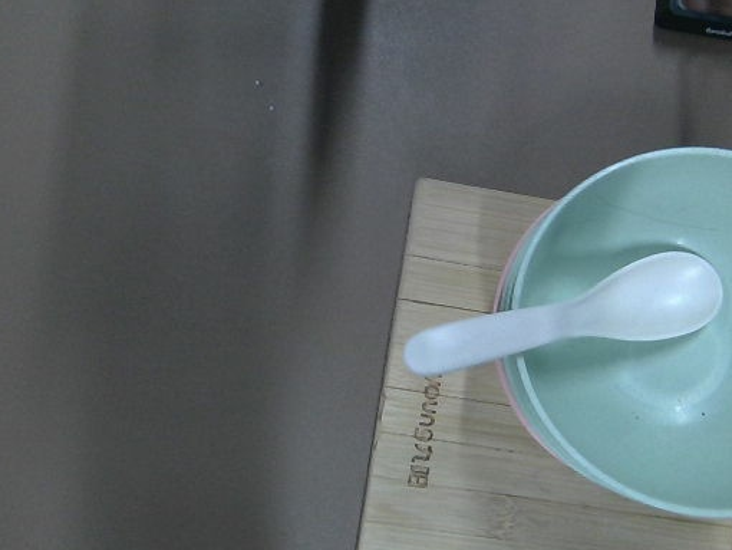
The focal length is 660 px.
### Give me the depth of the wooden board @ x=517, y=527. No need to be exact.
33 cm

### Give me the depth of the point at x=353, y=210. No need to be exact.
35 cm

### Give me the depth of the point at x=373, y=306. No need to be exact.
35 cm

### Give me the depth of the point at x=425, y=150. No need to be exact.
35 cm

### Give me the depth of the point at x=38, y=544. No need to be exact.
33 cm

